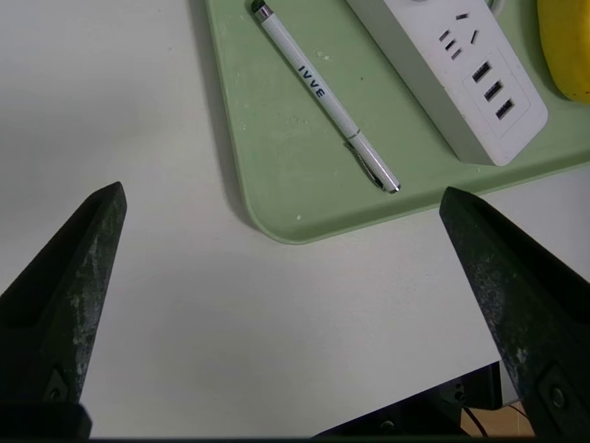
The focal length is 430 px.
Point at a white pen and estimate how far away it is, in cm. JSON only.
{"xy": [362, 148], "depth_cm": 25.6}
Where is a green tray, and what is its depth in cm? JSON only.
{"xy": [312, 198], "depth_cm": 25.8}
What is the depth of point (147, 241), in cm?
23.6
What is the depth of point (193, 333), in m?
0.253
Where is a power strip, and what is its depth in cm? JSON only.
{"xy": [438, 36], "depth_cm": 23.0}
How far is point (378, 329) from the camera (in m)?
0.293
